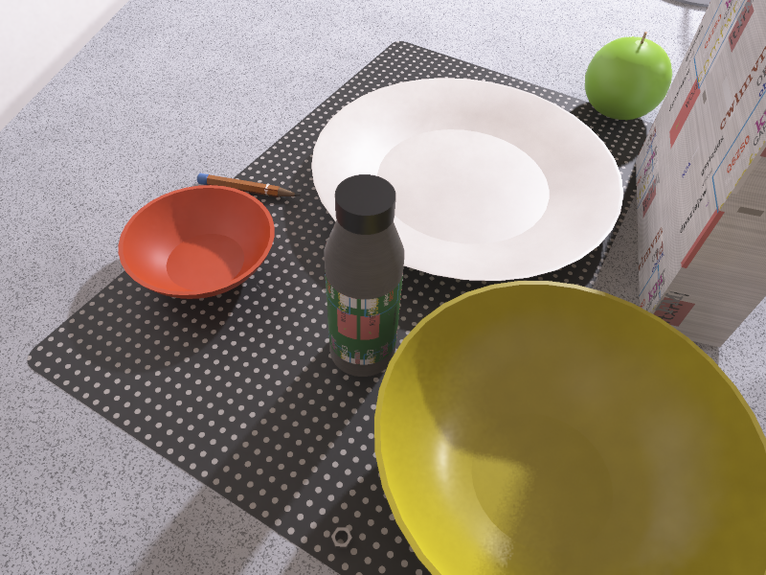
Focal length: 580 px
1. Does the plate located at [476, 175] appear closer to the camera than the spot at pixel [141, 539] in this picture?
No
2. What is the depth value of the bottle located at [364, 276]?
29.9 centimeters
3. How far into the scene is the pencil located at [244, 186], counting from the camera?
47.6 centimeters
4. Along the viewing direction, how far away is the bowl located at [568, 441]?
34.8 centimeters
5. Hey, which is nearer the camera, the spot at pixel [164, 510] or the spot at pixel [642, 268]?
The spot at pixel [164, 510]
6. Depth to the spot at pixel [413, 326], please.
40.2 centimeters
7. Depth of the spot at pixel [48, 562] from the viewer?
30.0 centimeters
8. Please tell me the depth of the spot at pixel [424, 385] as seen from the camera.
33.7 centimeters
